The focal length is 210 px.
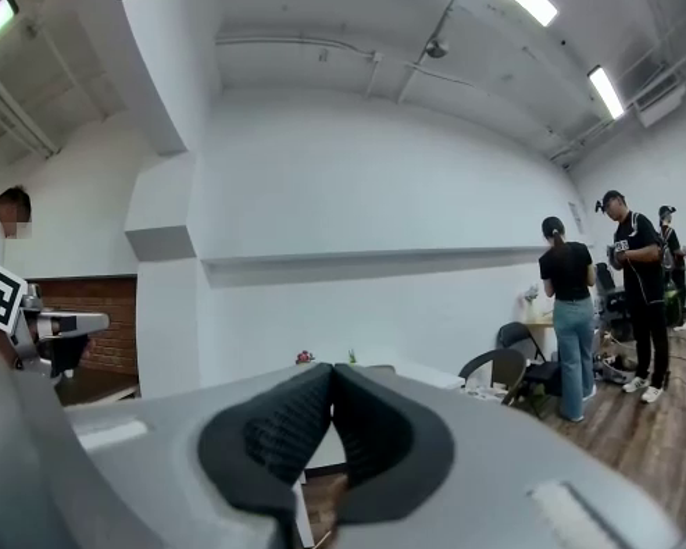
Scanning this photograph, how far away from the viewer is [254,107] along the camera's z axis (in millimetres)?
1358

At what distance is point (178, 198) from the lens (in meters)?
0.931

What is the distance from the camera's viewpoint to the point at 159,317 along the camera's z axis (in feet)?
3.087

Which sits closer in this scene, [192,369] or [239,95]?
[192,369]

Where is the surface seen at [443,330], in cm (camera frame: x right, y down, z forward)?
(79.0, 44.2, 155.5)

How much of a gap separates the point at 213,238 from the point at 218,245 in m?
0.060

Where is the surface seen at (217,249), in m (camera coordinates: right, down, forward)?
(-0.743, -0.141, 1.116)

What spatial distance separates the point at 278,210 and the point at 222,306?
70.9 cm

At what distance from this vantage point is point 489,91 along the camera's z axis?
5.000ft

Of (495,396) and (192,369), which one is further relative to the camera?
(495,396)

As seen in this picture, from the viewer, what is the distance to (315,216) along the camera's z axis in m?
1.297

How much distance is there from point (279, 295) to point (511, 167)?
3.013m

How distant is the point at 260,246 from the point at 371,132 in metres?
1.341

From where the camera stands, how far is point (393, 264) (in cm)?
154.3

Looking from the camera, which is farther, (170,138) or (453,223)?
(453,223)

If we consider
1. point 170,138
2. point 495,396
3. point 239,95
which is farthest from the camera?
point 239,95

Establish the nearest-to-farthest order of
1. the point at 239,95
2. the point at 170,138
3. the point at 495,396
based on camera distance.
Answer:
the point at 170,138 < the point at 495,396 < the point at 239,95

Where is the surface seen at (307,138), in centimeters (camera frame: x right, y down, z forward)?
(-26.6, -104.2, 140.5)

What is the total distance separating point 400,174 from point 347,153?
1.475 ft

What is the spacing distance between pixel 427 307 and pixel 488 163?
181.3 cm

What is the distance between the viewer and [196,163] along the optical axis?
0.990m

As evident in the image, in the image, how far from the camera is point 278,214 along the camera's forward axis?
1242mm

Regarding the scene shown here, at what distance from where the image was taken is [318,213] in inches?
51.43
